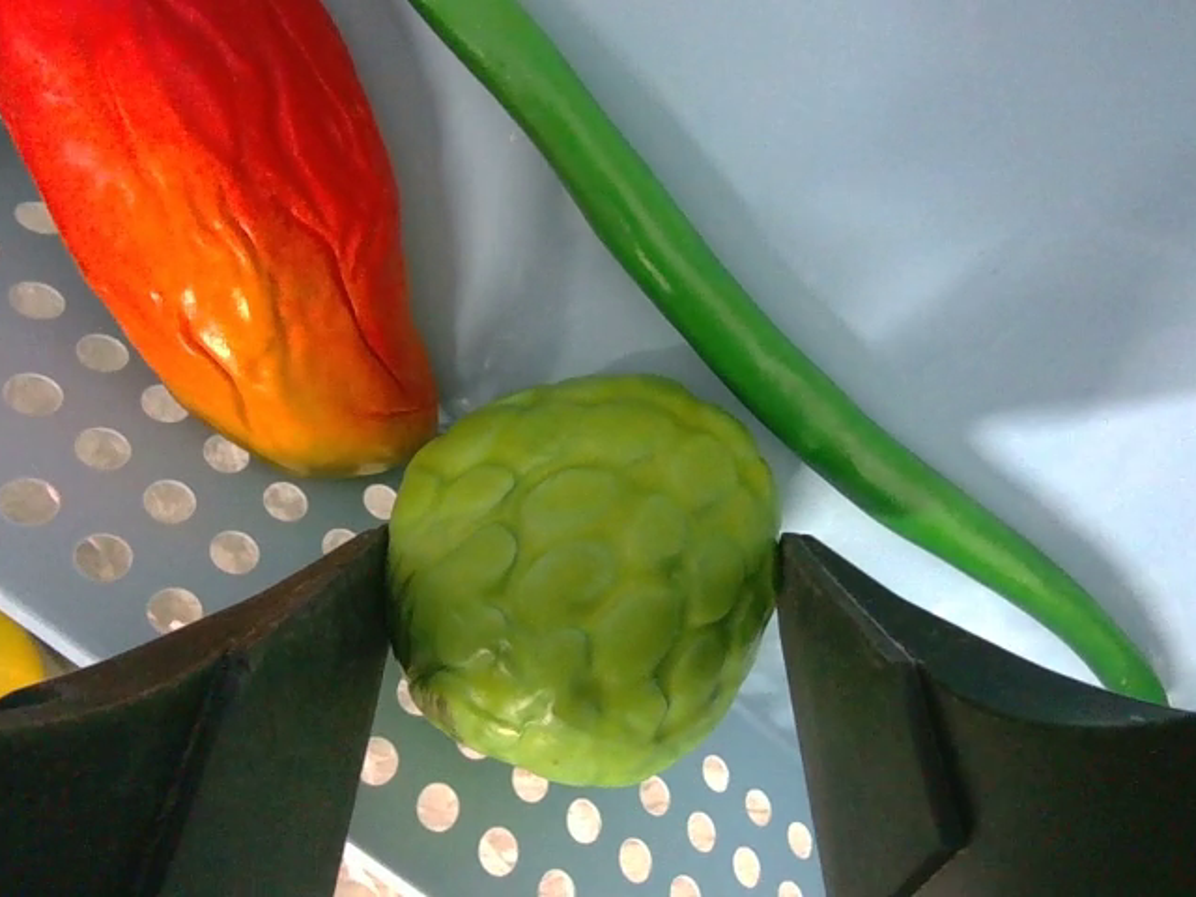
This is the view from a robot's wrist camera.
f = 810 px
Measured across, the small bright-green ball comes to 6.4 centimetres.
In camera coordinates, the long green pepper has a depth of 14.4 centimetres.
